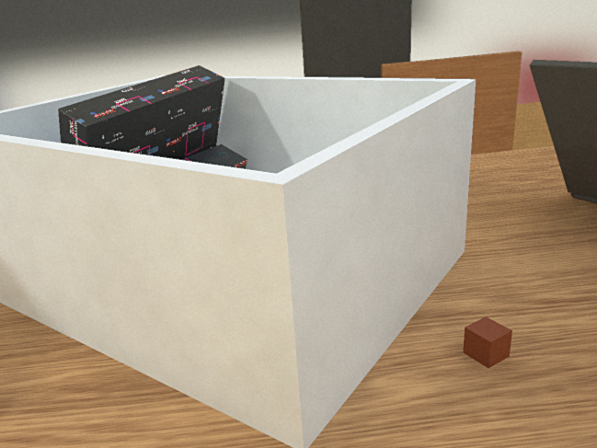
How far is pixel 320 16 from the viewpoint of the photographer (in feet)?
8.446

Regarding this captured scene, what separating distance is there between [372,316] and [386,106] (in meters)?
0.235

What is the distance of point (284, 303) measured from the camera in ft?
0.911

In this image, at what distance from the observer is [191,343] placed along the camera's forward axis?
34.0 centimetres

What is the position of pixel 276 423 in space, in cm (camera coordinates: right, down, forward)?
(-1.4, 12.2, 32.1)

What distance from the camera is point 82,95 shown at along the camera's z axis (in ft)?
1.888

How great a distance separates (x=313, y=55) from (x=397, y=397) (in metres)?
2.480

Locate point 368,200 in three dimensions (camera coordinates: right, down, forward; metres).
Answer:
(0.043, -0.015, 0.331)

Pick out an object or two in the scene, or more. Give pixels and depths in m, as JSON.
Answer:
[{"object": "box", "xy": [150, 116], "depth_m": 0.501}, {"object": "cube", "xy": [487, 341], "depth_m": 0.371}]

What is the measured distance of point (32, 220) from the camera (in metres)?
0.402

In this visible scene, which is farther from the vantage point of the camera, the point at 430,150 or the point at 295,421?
the point at 430,150

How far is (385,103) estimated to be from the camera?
1.693 ft

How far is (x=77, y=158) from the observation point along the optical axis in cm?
33.6

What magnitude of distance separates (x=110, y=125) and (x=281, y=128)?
7.88 inches

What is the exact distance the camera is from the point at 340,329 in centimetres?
32.9

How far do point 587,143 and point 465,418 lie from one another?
1.197 ft
